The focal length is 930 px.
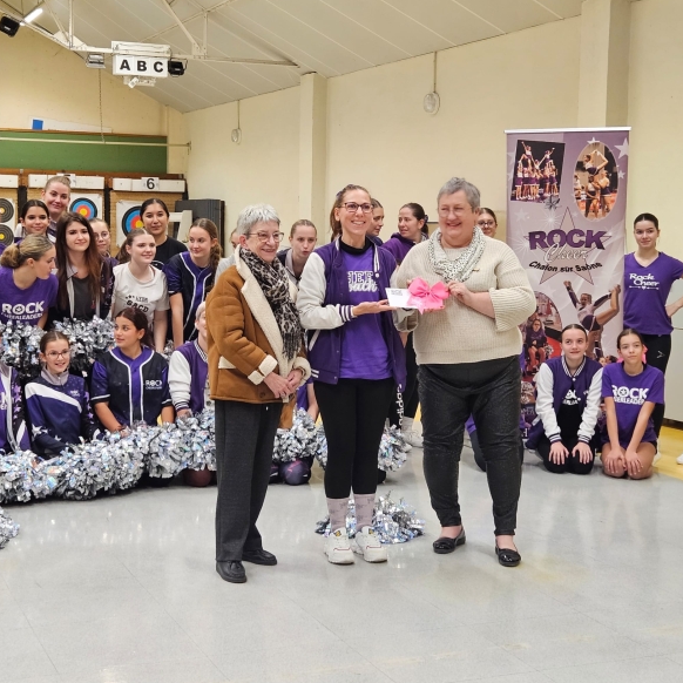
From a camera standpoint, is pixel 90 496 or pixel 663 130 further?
pixel 663 130

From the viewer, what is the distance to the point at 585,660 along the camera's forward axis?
9.21 ft

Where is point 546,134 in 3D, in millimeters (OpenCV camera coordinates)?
(1240, -1255, 5659)

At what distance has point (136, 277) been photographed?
5337 mm

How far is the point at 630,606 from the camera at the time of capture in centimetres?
328

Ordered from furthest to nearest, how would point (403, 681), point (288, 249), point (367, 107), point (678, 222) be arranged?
point (367, 107), point (678, 222), point (288, 249), point (403, 681)

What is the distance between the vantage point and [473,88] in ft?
29.8

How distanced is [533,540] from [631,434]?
1657 millimetres

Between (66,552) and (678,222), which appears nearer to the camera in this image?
(66,552)

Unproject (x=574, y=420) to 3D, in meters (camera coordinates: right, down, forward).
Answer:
(1.39, 0.47, 5.56)

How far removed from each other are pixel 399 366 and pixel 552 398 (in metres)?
2.16

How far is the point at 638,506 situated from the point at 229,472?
7.59 feet

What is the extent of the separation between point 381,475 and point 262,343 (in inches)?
72.8

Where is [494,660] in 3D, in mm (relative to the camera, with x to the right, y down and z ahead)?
(458, 952, 2792)

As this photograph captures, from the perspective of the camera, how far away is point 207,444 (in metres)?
4.84

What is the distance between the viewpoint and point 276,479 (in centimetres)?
500

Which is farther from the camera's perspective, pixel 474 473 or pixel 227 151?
pixel 227 151

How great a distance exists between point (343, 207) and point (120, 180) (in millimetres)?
12104

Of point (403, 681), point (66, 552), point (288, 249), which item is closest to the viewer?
point (403, 681)

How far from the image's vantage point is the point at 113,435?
15.4 ft

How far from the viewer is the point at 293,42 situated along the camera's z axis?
1083cm

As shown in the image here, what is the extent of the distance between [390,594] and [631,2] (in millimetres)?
5636

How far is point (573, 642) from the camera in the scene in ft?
9.64
